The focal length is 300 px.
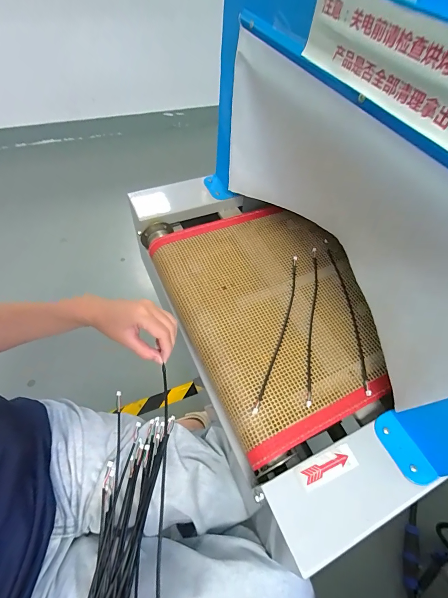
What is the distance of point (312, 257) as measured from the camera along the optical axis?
551 mm

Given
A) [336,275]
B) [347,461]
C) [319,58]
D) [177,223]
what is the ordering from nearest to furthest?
[319,58] → [347,461] → [336,275] → [177,223]

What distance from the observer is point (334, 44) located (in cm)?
28.7

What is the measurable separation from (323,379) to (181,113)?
224.6cm

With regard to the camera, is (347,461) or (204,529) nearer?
(347,461)

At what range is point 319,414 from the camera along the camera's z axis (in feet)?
1.261

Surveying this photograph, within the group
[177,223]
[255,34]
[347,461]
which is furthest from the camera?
[177,223]

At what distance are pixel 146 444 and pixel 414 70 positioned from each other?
0.504 m

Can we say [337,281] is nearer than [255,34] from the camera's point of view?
No

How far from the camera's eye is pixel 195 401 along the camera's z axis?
101.8 centimetres

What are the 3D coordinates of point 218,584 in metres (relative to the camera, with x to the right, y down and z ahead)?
(-0.006, 0.339, 0.363)

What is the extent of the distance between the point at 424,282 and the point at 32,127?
2.334 meters

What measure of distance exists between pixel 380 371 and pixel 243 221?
35.3cm

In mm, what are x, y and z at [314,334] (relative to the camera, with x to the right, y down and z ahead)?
(137, 54, 460)

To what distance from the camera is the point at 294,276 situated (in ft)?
1.705

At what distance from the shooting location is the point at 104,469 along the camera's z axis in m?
0.397

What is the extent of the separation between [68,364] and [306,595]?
998 mm

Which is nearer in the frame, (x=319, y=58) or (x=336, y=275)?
(x=319, y=58)

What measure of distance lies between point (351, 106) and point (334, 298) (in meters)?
0.289

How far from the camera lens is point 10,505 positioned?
0.304 meters

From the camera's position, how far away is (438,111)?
22.2 cm

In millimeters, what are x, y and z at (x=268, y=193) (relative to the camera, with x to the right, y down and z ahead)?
(78, -185, 535)

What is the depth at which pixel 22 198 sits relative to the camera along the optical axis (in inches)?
78.76
